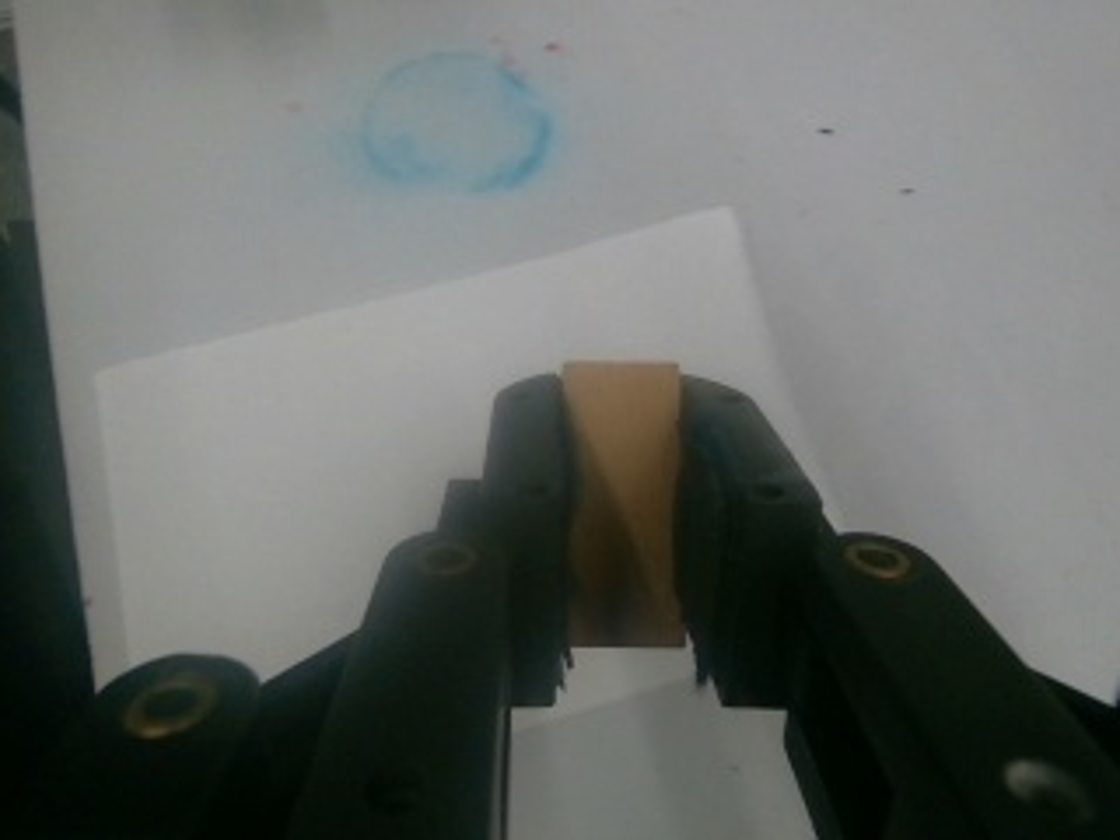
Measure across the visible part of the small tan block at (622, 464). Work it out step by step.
Real span ≈ 3.6 cm
Endpoints: (621, 361), (624, 645)
Span in pixels = √((624 - 621)² + (645 - 361)²) = 284 px
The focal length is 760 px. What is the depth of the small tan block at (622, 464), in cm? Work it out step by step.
Distance = focal length × real span / span in pixels = 760 × 3.6 / 284 = 9.6 cm
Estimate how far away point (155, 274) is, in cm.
17.8
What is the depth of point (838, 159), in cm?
19.8
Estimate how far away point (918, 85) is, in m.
0.208
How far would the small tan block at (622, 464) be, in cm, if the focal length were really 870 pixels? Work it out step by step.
Distance = focal length × real span / span in pixels = 870 × 3.6 / 284 = 11.0 cm
